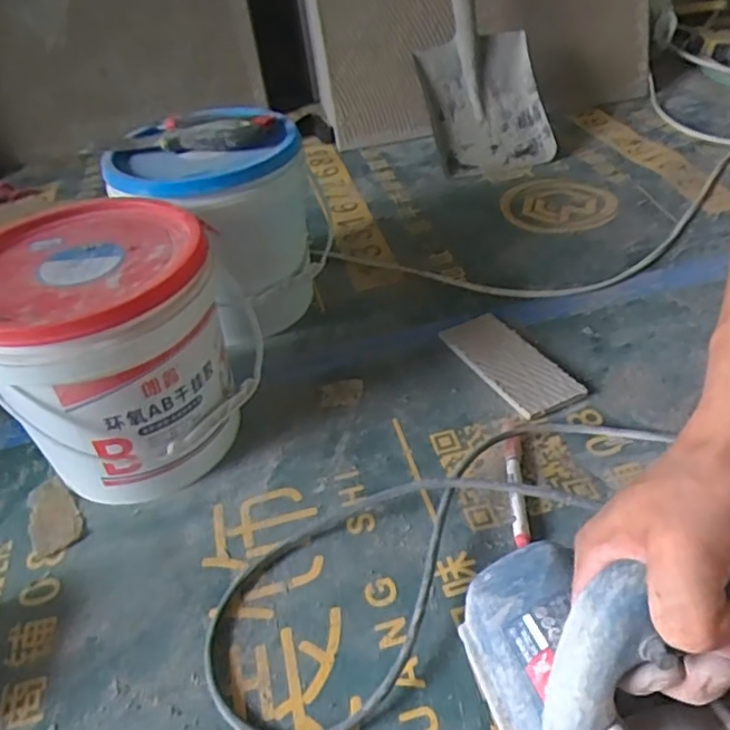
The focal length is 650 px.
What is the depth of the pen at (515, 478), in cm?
55.7
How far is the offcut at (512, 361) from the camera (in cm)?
67.7
